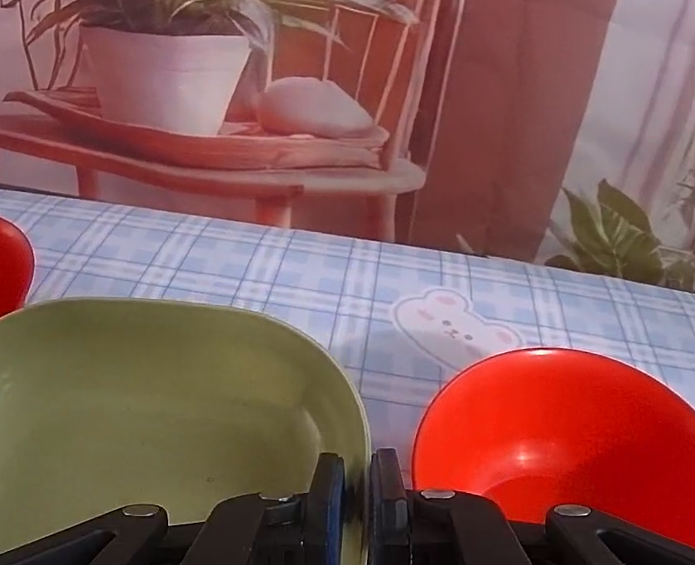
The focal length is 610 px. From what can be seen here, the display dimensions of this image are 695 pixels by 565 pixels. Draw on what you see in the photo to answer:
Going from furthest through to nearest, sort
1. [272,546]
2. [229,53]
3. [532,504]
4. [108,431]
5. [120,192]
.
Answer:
[120,192], [229,53], [532,504], [108,431], [272,546]

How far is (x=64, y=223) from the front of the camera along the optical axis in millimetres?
343

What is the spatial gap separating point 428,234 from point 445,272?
19.9 cm

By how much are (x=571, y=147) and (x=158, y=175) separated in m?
0.34

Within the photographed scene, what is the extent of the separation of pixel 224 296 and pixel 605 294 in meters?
0.22

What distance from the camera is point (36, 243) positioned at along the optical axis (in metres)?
0.32

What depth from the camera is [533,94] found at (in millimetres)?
443

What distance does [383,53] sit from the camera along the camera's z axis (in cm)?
43.7

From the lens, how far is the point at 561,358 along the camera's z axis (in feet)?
0.72

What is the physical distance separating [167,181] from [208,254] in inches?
8.13

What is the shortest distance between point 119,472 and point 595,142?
16.78 inches

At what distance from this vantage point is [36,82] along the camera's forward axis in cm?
47.4

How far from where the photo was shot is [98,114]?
48.4cm

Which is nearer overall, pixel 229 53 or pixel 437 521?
pixel 437 521

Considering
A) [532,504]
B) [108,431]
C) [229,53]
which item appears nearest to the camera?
[108,431]

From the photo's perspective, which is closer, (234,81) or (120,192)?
(234,81)

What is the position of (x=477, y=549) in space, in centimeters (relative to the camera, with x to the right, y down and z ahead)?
(1.8, 3.6, 7.8)

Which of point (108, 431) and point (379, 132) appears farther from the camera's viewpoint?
point (379, 132)

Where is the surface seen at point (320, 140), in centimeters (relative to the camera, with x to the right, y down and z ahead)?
(-2.2, -11.3, 48.5)

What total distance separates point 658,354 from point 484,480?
148mm

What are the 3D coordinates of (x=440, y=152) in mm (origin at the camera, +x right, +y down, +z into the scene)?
(74, -105, 488)

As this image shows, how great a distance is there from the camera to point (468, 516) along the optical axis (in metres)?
0.09

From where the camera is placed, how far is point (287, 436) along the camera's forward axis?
0.17 m
